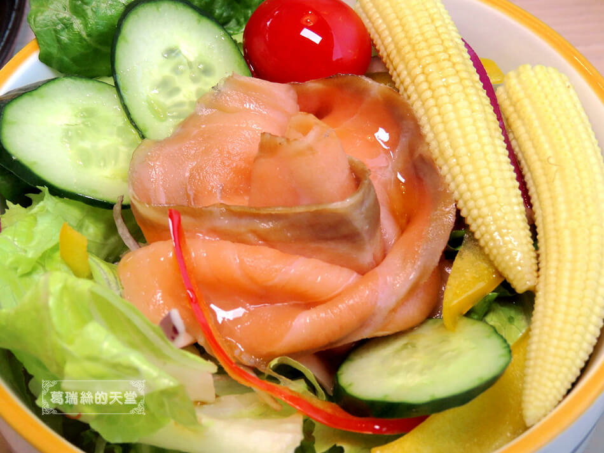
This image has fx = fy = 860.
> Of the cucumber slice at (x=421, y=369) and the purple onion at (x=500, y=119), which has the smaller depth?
The cucumber slice
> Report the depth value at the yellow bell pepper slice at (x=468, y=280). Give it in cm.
20.1 cm
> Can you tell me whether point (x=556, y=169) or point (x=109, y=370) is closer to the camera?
Point (x=109, y=370)
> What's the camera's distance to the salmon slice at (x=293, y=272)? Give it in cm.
19.4 cm
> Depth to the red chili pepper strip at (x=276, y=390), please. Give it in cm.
18.7 cm
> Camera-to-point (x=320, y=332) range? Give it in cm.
19.1 cm
